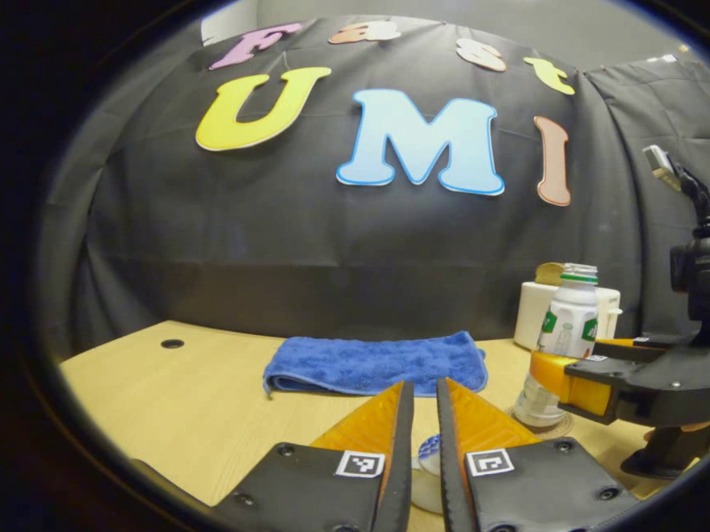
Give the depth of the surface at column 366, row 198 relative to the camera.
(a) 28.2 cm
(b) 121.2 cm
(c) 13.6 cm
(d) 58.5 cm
(d) 58.5 cm
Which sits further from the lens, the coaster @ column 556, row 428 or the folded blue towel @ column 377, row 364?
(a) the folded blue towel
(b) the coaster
(a) the folded blue towel
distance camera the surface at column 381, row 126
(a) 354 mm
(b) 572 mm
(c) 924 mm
(b) 572 mm
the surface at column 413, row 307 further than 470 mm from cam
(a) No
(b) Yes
(b) Yes
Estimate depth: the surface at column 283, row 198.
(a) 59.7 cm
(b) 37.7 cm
(a) 59.7 cm
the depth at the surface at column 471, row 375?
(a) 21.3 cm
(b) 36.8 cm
(b) 36.8 cm
